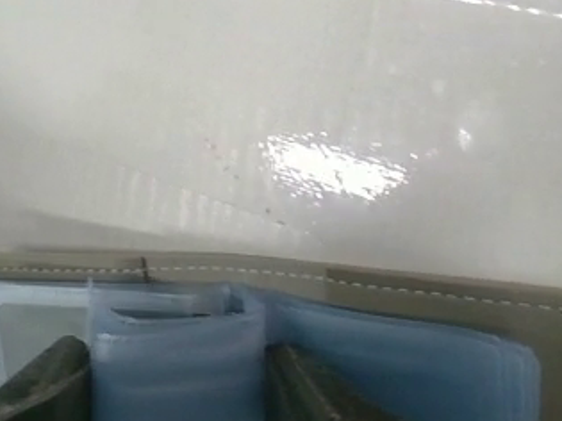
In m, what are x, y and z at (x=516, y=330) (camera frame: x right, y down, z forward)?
(0.042, 0.022, 0.128)

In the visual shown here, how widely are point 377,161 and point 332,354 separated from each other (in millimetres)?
39

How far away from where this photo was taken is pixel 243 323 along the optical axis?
135mm

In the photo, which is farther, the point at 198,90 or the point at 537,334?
the point at 198,90

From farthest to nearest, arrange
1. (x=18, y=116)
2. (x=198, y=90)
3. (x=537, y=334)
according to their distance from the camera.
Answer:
(x=18, y=116) → (x=198, y=90) → (x=537, y=334)

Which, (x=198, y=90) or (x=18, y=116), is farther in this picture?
(x=18, y=116)

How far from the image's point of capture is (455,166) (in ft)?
0.418

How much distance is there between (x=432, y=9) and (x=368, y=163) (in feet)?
0.094

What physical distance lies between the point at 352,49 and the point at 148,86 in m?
0.047

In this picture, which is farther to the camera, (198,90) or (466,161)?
(198,90)

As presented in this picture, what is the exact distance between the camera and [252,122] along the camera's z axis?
14.4 centimetres

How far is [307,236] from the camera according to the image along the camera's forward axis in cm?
14.4

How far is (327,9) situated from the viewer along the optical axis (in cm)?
13.2

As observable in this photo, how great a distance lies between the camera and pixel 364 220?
137 millimetres

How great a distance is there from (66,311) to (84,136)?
0.043m

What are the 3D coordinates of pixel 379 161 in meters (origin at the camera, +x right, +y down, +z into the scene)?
(0.018, -0.009, 0.134)

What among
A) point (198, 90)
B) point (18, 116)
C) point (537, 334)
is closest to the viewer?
point (537, 334)

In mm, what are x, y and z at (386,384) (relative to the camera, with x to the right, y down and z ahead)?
(20, 34, 137)

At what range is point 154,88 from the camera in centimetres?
15.3

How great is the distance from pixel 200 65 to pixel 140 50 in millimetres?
16

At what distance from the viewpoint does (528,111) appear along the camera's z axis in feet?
0.395

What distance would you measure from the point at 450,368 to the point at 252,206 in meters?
0.051

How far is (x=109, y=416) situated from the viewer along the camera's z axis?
0.126 metres
